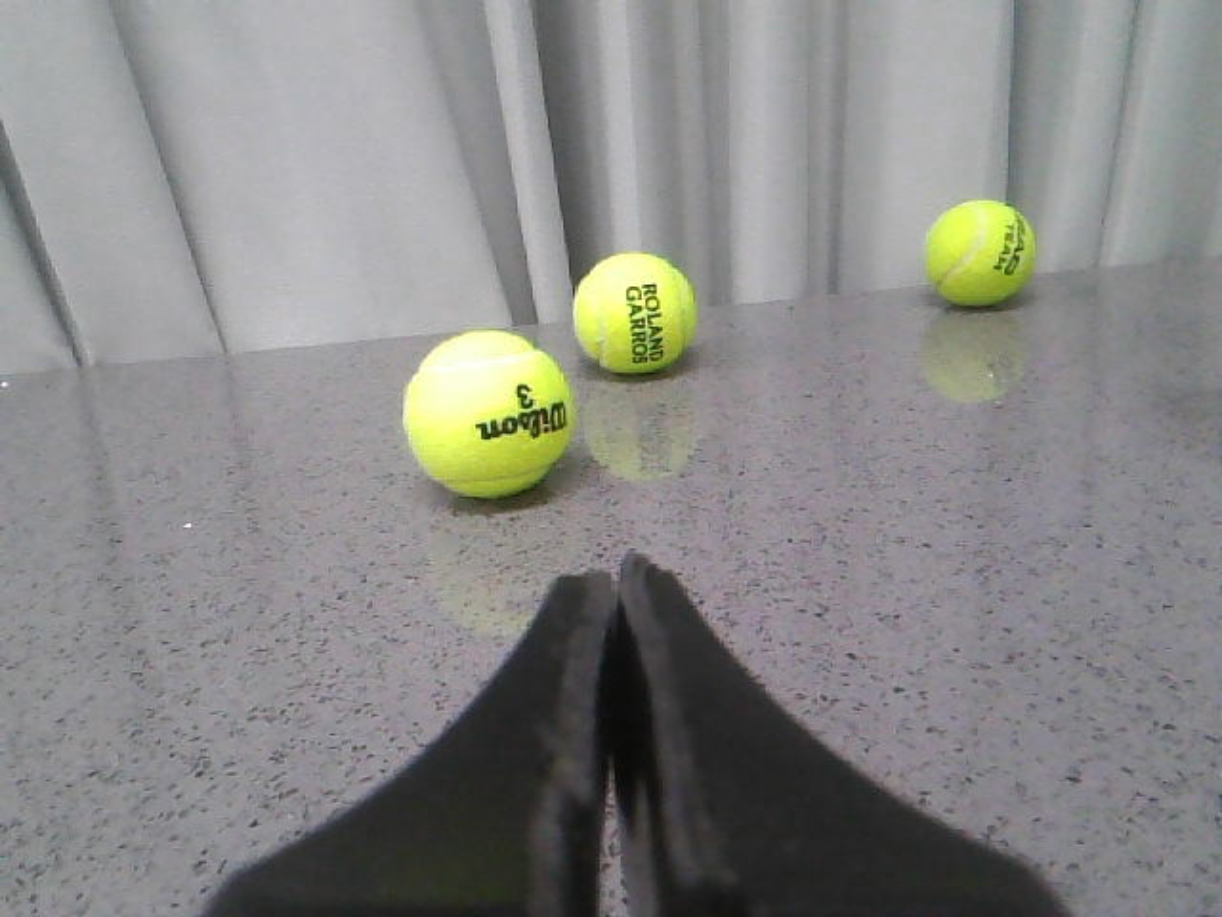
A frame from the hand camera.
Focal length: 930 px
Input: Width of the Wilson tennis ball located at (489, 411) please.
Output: approx. 7 centimetres
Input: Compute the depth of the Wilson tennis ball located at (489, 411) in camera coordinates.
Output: approx. 35 centimetres
